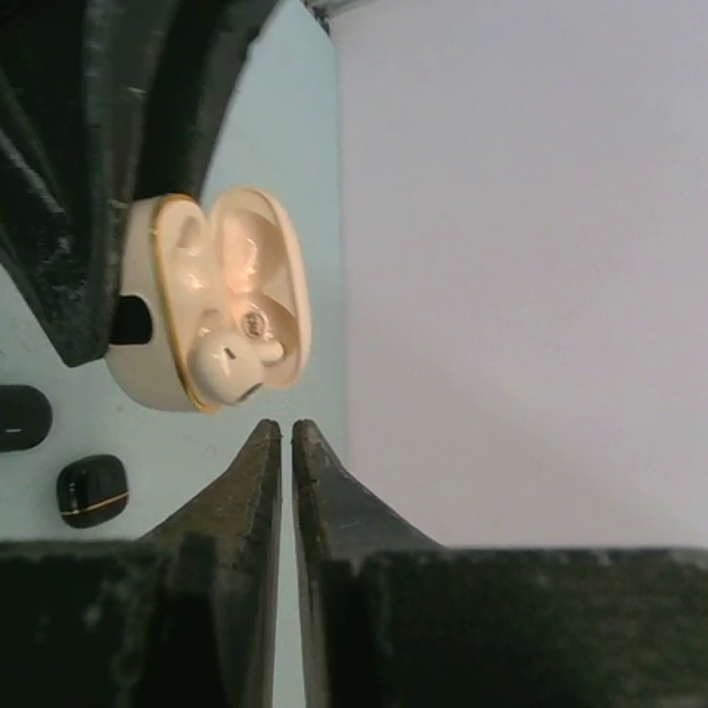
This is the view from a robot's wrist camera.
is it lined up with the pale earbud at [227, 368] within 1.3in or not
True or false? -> true
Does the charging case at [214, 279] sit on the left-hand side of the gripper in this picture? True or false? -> true
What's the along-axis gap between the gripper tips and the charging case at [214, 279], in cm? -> ~3.3cm
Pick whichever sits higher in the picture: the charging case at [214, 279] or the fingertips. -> the charging case at [214, 279]
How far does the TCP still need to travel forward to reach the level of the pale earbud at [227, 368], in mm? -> ~12mm
